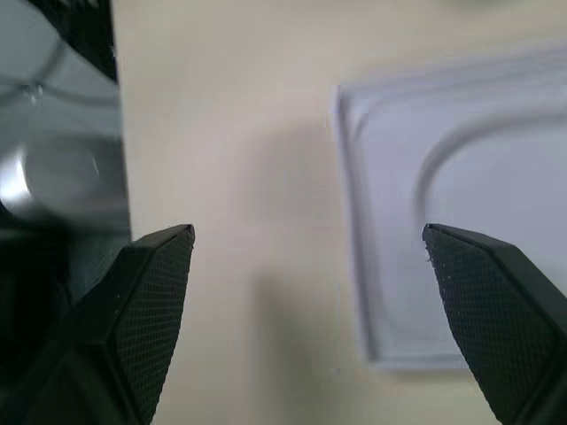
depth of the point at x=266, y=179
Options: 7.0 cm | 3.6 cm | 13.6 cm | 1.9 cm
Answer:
13.6 cm
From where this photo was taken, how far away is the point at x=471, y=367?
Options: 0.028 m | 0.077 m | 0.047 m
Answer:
0.077 m
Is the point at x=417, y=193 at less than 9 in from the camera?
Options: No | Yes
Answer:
Yes
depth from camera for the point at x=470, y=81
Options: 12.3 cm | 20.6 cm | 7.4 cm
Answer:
12.3 cm
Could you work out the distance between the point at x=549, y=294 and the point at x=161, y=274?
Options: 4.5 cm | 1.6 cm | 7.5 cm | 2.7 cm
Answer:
7.5 cm
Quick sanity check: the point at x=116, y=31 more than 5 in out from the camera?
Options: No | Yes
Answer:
Yes
